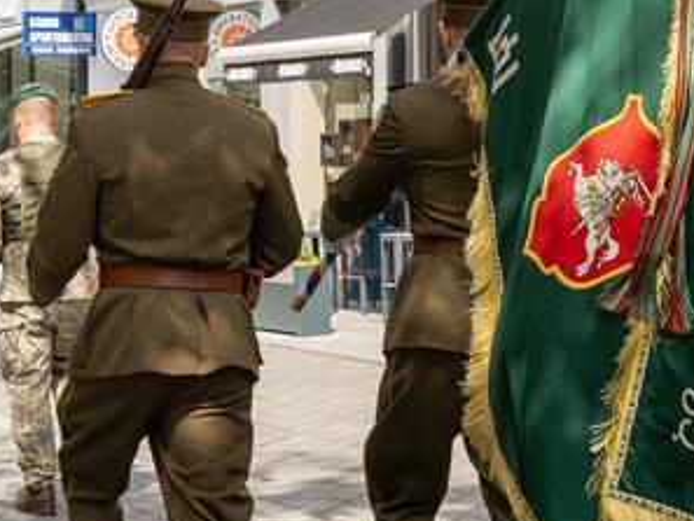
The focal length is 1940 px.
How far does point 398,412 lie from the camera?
556 centimetres

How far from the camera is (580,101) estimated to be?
4.46 meters

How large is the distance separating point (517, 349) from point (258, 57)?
15.2 meters

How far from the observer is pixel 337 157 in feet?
68.7

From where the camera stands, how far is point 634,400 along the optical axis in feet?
13.8

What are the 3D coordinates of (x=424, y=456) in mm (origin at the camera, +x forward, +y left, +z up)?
(5562, -221, -559)

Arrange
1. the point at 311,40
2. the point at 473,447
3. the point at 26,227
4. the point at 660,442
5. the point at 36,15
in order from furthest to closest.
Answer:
the point at 36,15, the point at 311,40, the point at 26,227, the point at 473,447, the point at 660,442

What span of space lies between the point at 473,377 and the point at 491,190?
512mm

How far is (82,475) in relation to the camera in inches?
219

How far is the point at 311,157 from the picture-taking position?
23.1 meters

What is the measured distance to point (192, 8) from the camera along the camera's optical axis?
5723mm

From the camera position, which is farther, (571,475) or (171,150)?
(171,150)

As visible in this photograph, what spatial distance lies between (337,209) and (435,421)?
2.23 ft

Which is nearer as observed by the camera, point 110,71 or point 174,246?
point 174,246

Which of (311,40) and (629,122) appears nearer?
(629,122)

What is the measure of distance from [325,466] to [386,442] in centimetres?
465

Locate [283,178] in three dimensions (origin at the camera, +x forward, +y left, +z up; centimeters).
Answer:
(574, 18, 24)

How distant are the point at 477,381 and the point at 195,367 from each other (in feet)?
2.66

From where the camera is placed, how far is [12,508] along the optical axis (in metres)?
9.12

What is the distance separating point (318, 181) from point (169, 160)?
17303mm

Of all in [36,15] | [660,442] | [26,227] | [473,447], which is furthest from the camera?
[36,15]

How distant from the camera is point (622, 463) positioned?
4203 mm

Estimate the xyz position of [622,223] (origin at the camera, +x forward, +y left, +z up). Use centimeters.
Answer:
(434, -62, 8)
